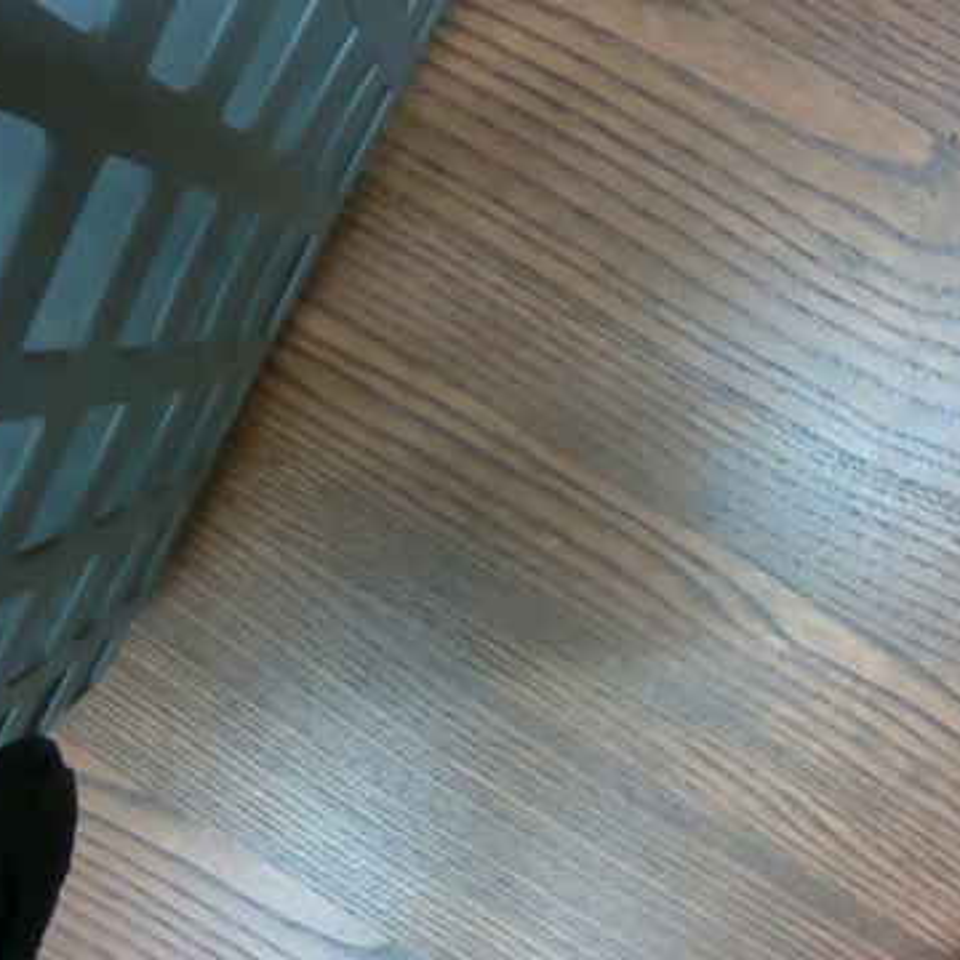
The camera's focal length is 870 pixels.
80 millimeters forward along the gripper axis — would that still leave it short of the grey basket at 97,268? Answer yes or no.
no

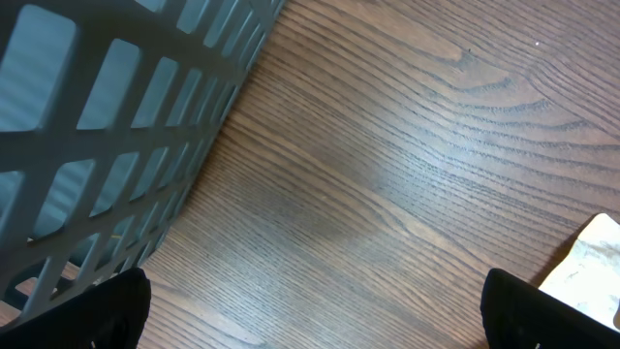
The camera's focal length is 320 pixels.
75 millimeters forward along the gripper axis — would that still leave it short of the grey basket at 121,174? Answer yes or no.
no

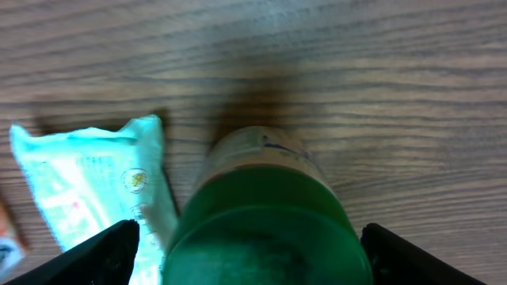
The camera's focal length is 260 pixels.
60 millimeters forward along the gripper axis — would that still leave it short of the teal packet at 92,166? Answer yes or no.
no

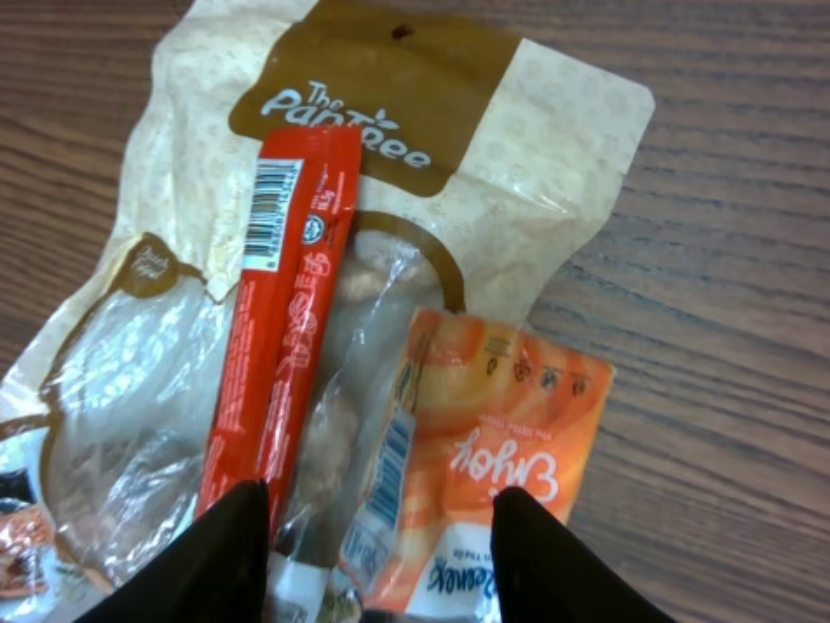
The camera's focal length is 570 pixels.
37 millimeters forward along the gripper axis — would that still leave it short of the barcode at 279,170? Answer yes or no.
yes

